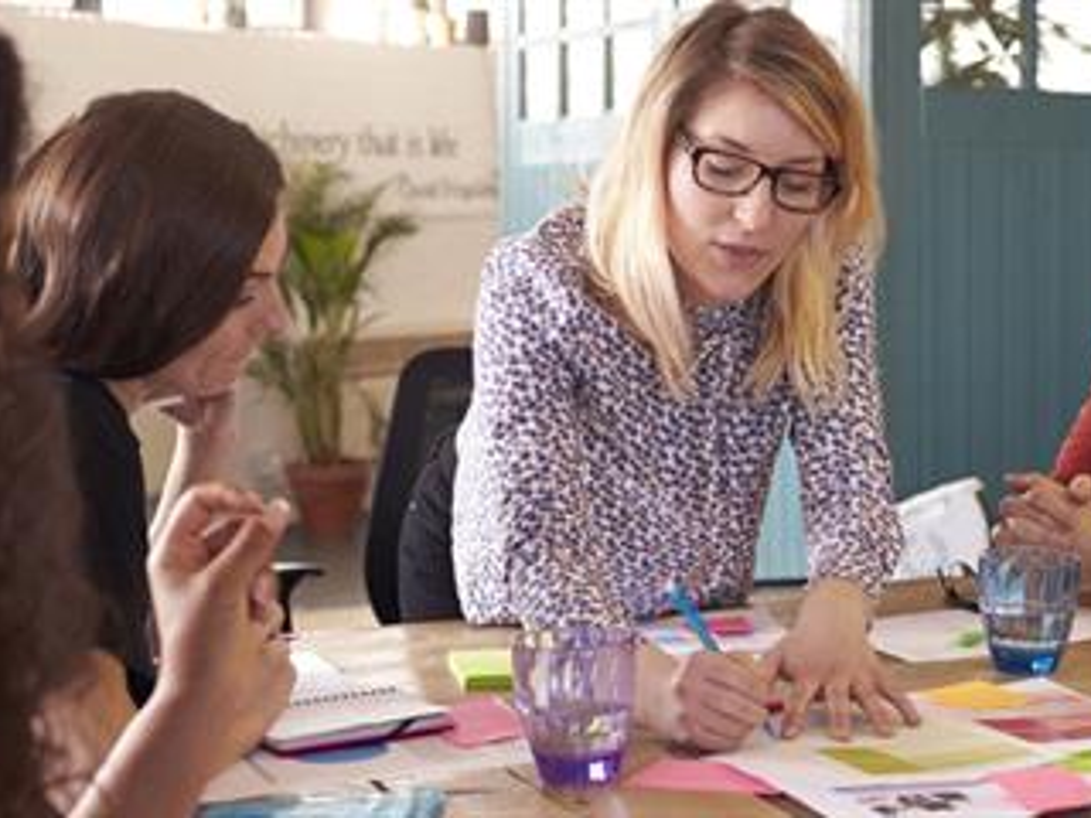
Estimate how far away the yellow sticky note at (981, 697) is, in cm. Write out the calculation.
Endpoints: (924, 694), (1024, 695)
Physical size ~ 8.9 cm
Apparent size = sqrt((1024 - 924)**2 + (695 - 694)**2) = 100 px
Focal length ~ 2390 px
Distance from the camera = focal length * physical size / apparent size = 2390 * 8.9 / 100 = 212.7 cm
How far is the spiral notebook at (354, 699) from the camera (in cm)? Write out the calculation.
Endpoints: (294, 673), (451, 723)
Physical size ~ 13.8 cm
Apparent size = sqrt((451 - 294)**2 + (723 - 673)**2) = 165 px
Distance from the camera = focal length * physical size / apparent size = 2390 * 13.8 / 165 = 199.9 cm
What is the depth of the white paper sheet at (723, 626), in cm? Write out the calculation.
Endpoints: (639, 632), (785, 629)
Physical size ~ 14.8 cm
Apparent size = sqrt((785 - 639)**2 + (632 - 629)**2) = 146 px
Distance from the camera = focal length * physical size / apparent size = 2390 * 14.8 / 146 = 242.3 cm
